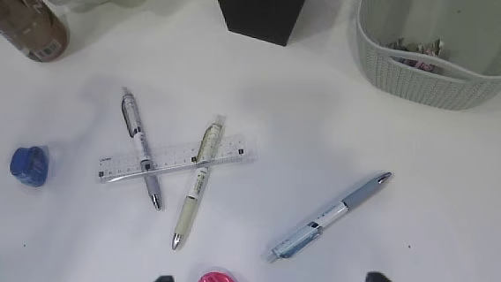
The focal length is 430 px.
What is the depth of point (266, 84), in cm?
47.4
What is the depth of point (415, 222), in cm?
41.3
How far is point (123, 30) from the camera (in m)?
0.518
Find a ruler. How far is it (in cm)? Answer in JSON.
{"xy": [173, 158], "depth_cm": 45.8}
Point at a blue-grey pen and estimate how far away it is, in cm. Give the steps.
Pixel: (308, 233)
Edge pixels: (270, 261), (390, 172)
Span in the image = sqrt((390 - 270)^2 + (261 - 172)^2) = 149 px
True span: about 14.5 cm
Distance = focal length * true span / span in the image = 430 * 14.5 / 149 = 41.8 cm
